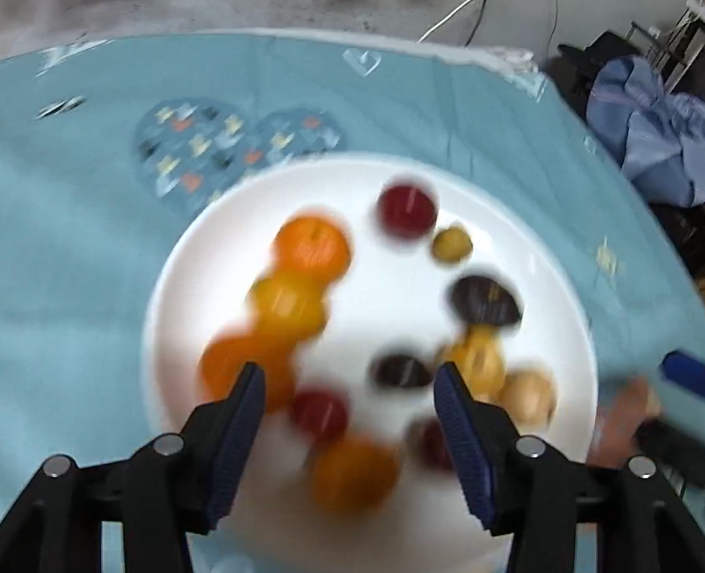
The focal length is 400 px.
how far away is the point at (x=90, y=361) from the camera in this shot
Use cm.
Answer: 18.0cm.
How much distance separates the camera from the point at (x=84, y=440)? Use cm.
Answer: 15.9cm.
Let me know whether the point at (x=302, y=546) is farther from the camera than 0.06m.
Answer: Yes.
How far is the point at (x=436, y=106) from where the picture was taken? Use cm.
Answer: 36.6cm.
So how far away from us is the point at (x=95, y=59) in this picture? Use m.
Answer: 0.309m.
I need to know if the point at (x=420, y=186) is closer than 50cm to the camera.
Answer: Yes.
